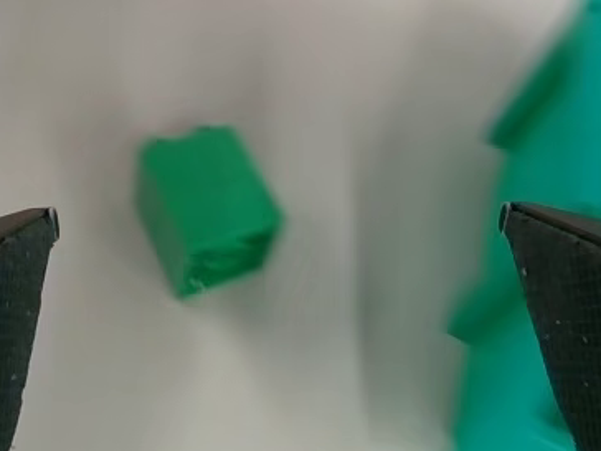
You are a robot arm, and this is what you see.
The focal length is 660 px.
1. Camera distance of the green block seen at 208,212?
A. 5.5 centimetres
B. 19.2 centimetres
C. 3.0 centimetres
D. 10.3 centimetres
B. 19.2 centimetres
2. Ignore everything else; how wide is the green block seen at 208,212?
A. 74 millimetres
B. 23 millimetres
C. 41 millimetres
C. 41 millimetres
